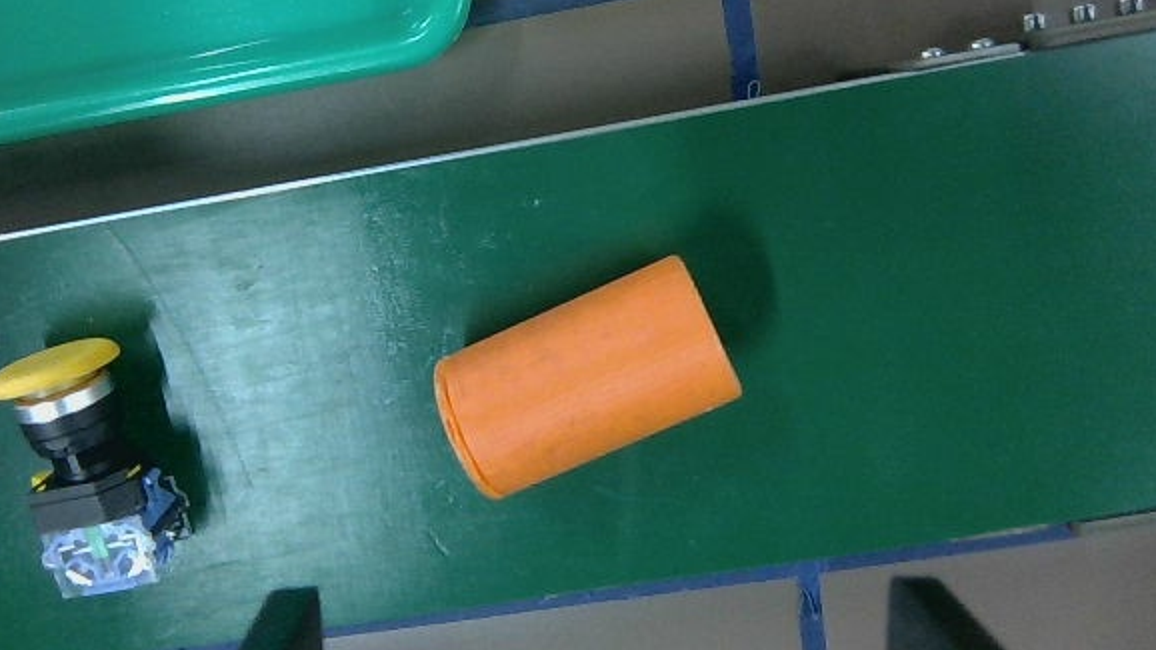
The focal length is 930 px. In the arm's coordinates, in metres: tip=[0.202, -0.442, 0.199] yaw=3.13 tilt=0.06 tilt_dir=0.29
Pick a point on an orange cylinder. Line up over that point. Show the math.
Orange cylinder: at (609, 369)
Going straight down, the gripper lands at: (593, 420)
Gap right in the image ≈ 0.005 m
Gap up in the image ≈ 0.015 m
Image right, in the arm's axes = (cos(yaw), sin(yaw)) = (cos(3.13), sin(3.13)) = (-1.000, 0.012)
Image up, in the arm's axes = (-sin(yaw), cos(yaw)) = (-0.012, -1.000)
Move = gap right × image right + gap up × image up = 0.005 × (-1.000, 0.012) + 0.015 × (-0.012, -1.000) = (-0.005, -0.015) m
New position = tip + move = (0.202, -0.442) + (-0.005, -0.015) = (0.197, -0.457) m
Distance to move = √((-0.005)² + (-0.015)²) = 0.016 m
Lined up already (within 0.02 m)? 0.016 < 0.02, so yes
